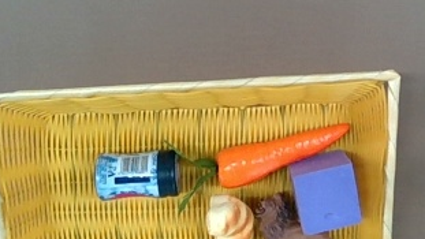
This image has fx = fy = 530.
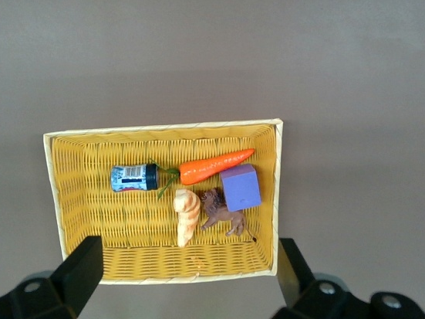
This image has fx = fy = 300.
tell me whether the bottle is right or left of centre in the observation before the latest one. left
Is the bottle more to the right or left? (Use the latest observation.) left
